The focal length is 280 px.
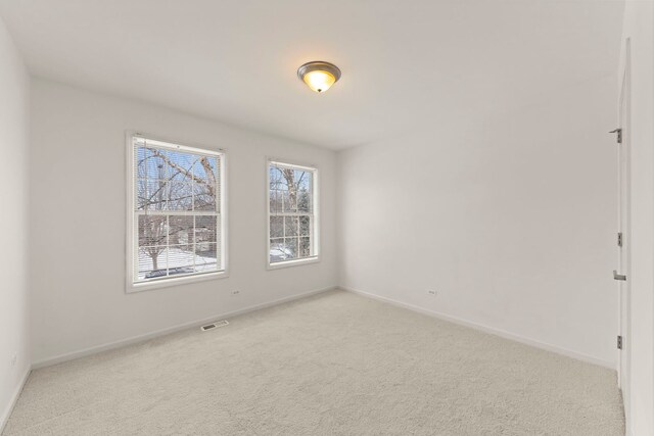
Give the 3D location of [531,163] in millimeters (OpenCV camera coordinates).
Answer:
(2158, -570, 2906)

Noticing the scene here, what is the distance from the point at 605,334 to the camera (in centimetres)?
248

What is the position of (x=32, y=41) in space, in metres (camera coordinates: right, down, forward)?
(-2.15, -1.29, 2.01)

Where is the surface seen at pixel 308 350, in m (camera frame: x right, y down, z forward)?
(-0.19, 1.34, 2.79)

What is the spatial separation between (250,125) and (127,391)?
10.3ft

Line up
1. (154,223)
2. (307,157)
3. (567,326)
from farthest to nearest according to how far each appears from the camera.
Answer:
(307,157) → (154,223) → (567,326)

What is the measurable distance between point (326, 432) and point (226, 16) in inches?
108

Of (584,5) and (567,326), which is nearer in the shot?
(584,5)

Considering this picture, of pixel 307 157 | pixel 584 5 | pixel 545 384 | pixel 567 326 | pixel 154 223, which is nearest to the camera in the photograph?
pixel 584 5

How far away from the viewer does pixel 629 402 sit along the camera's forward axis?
5.11 feet

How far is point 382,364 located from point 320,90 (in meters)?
2.55

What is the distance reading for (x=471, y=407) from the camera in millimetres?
1949

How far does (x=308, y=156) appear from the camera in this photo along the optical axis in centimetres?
473

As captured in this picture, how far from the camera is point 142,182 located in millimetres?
3131

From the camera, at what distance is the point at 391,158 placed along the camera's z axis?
430 centimetres

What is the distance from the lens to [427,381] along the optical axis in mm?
2262

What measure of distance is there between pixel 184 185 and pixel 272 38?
7.26 feet

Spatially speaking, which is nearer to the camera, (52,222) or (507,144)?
(52,222)

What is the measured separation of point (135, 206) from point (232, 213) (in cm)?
110

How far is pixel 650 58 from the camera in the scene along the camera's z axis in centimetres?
99

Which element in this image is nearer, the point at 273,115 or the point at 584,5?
the point at 584,5

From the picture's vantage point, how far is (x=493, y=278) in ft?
10.6

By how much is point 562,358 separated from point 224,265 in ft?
12.6
